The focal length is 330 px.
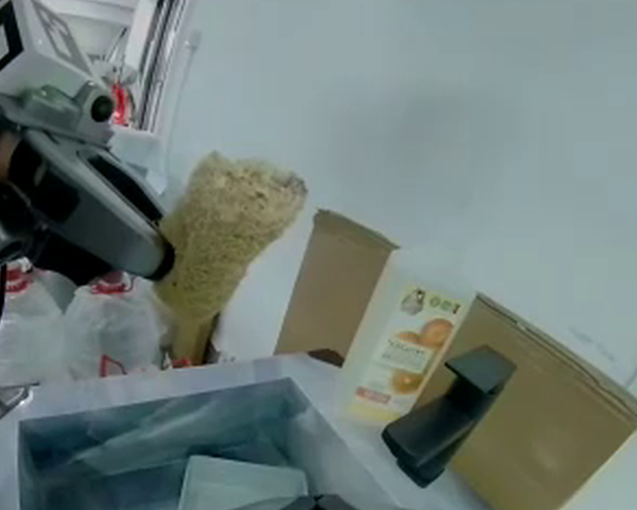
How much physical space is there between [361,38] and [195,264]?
710mm

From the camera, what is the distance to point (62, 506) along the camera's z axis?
0.246 metres

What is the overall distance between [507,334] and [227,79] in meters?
1.248

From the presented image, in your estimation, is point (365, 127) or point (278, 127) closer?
point (365, 127)

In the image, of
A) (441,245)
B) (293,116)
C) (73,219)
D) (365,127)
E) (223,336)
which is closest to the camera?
(73,219)

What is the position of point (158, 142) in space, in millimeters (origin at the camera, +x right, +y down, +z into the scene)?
(-548, -408, 1107)

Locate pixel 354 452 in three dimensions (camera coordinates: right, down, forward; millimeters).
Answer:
(42, 228, 335)

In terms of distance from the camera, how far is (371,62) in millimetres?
636

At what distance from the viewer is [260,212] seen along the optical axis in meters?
0.142

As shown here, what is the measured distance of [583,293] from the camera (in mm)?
327

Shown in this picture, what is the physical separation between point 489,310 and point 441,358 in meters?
0.087

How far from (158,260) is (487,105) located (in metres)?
0.490

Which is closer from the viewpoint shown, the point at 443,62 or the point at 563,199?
the point at 563,199

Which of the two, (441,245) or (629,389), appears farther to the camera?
(441,245)

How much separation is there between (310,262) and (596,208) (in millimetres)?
505

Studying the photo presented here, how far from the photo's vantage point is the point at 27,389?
10.51 inches

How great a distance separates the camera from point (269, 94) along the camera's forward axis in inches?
36.62

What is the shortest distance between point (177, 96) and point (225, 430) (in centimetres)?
182.4

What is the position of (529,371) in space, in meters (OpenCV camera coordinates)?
(0.248, 0.125, 0.326)

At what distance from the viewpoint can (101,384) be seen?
0.316 meters

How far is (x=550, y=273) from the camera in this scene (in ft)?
1.182

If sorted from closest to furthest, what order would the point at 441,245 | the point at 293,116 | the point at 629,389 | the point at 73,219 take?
the point at 73,219, the point at 629,389, the point at 441,245, the point at 293,116

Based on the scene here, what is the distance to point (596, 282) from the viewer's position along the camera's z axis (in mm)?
318
